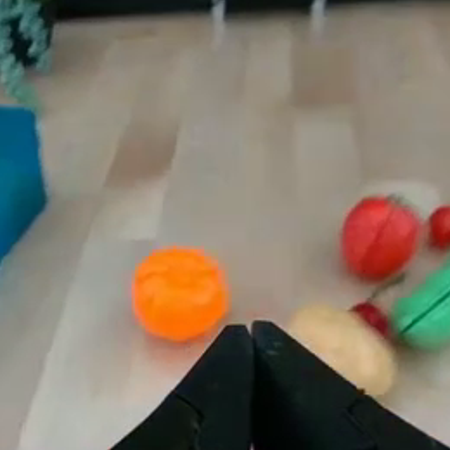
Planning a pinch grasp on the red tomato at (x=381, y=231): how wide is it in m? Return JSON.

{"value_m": 0.041}

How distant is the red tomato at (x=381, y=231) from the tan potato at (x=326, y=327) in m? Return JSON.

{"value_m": 0.076}

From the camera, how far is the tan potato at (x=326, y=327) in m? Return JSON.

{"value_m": 0.263}

